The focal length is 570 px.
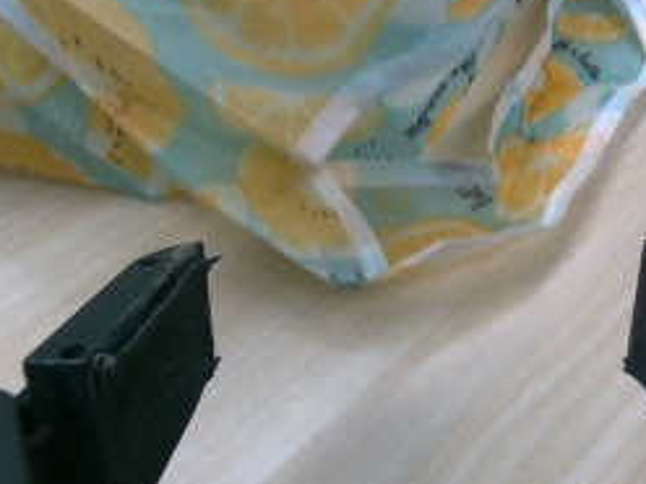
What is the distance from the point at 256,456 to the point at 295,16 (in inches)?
4.04

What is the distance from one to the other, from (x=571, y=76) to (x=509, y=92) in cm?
5.1

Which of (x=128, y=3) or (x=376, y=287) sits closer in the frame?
(x=128, y=3)

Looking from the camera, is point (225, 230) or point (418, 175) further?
point (225, 230)

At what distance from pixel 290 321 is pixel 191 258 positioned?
0.236ft

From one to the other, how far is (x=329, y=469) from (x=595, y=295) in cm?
9.1

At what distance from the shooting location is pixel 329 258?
145mm

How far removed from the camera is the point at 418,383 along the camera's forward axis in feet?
0.490

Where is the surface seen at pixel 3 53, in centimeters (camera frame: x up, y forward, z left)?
(4.9, 15.4, 8.3)

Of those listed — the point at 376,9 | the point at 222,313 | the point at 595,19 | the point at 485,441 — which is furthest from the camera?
the point at 595,19

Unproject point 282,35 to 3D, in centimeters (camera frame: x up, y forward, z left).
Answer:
(4.4, 11.9, 0.8)

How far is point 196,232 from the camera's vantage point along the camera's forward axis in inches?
7.12

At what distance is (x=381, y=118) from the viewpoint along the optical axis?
0.132 metres

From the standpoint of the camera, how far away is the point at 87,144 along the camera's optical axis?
172 millimetres

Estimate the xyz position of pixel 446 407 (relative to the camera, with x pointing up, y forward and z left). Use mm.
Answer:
(-43, 145, -32)

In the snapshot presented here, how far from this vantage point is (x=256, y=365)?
0.508 feet

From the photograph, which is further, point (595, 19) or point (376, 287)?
point (595, 19)

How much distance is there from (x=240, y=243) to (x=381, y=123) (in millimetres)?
65

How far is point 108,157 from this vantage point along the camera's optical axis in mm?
176

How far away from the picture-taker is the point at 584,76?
0.206 meters

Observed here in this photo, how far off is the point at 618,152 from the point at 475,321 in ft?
0.297

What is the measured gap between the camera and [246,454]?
142 mm

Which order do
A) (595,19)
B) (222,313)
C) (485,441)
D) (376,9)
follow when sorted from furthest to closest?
(595,19)
(222,313)
(485,441)
(376,9)
